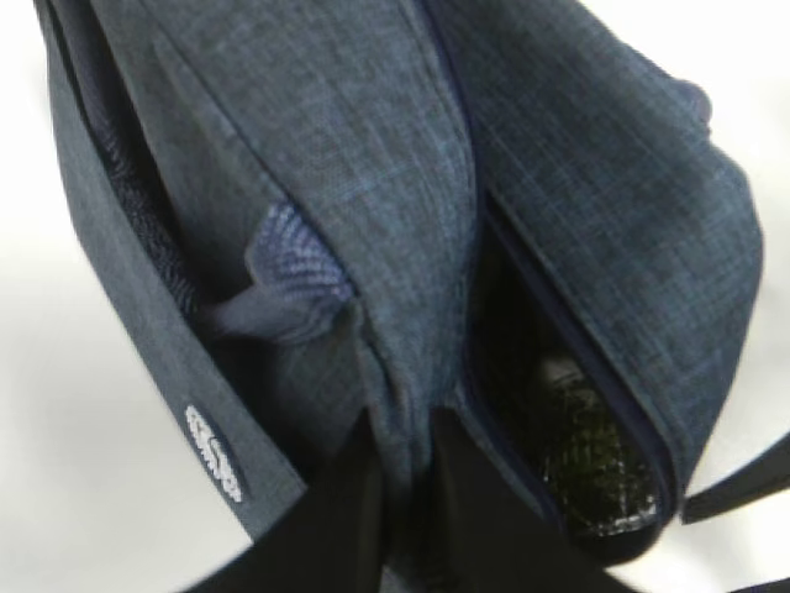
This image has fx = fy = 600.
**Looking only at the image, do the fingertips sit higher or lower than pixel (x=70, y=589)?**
higher

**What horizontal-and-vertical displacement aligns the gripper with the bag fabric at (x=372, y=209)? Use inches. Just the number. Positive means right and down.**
[-0.3, -2.0]

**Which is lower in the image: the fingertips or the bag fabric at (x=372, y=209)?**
the fingertips

